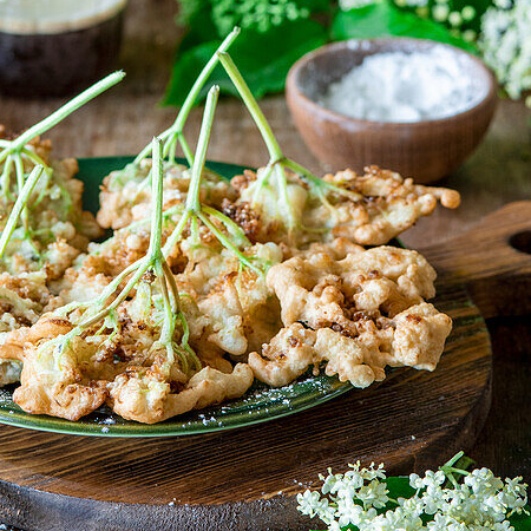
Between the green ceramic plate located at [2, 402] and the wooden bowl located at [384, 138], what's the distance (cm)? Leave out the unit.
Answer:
24.4
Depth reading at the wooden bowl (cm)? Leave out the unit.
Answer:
85.1
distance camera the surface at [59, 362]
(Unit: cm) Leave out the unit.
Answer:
66.5
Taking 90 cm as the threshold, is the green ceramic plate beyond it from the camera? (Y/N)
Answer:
N.
